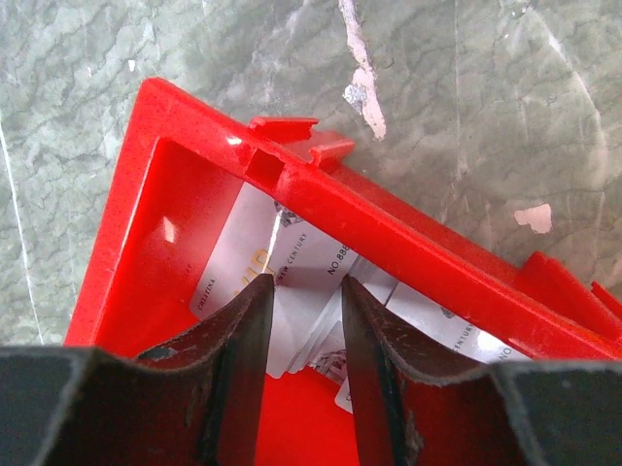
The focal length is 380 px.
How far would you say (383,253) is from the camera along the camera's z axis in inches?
3.22

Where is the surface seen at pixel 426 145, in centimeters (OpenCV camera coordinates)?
(4.4, -3.5, 14.5)

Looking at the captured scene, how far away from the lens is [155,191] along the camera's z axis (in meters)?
0.099

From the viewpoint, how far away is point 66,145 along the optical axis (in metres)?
0.190

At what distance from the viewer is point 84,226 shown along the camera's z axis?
0.202 meters

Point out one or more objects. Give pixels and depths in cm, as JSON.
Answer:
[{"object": "red bin", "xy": [408, 233], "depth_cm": 7.9}, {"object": "credit cards", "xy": [292, 291], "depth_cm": 15.9}, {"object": "grey counter", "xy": [486, 87], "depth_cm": 13.4}]

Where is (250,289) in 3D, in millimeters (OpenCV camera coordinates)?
(-20, 18, 128)

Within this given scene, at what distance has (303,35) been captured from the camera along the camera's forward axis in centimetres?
14.6

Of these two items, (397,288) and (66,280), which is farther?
(66,280)

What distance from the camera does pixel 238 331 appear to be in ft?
0.294

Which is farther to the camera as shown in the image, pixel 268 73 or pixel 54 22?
pixel 54 22

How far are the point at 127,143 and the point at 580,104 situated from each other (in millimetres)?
142

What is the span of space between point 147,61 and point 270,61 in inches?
2.30

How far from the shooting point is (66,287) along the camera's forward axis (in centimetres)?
21.8

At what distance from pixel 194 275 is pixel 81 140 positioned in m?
0.094

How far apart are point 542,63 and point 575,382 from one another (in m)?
0.132

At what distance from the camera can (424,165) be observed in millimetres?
147

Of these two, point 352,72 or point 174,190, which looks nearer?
point 174,190
